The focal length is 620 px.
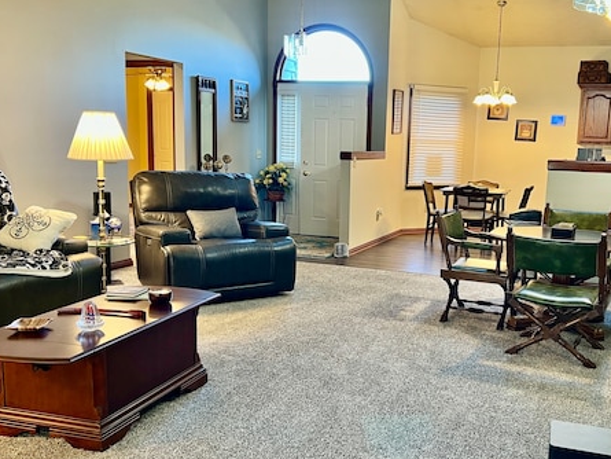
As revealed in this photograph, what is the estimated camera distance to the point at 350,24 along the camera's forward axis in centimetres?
811

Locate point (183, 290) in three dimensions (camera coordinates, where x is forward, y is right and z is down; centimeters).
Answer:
(357, -69, 35)

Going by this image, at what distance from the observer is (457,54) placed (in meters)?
9.18

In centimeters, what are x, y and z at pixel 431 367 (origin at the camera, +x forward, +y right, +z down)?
(365, 76, 83)

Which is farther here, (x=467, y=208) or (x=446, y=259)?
(x=467, y=208)

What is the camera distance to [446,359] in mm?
3798

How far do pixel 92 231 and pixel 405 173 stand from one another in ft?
15.1

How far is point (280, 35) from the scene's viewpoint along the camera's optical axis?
8.69 m

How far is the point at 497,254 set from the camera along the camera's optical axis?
4.44m

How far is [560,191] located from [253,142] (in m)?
4.43

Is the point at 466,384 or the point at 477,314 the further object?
the point at 477,314

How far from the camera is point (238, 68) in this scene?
27.0 ft

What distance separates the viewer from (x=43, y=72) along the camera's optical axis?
5550 mm

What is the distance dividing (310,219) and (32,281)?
503cm

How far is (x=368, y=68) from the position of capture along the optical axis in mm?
8115

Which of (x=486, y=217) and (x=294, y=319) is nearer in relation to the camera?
(x=294, y=319)

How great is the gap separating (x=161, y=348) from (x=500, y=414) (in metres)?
1.72

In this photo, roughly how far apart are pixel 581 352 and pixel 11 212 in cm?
409

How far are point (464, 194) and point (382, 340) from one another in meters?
3.85

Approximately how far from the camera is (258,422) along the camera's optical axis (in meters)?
2.95

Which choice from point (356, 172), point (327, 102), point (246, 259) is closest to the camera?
point (246, 259)

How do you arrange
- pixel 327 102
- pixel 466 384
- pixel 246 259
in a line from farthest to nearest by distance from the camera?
pixel 327 102 → pixel 246 259 → pixel 466 384

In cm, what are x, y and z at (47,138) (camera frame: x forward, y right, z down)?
(565, -225, -80)
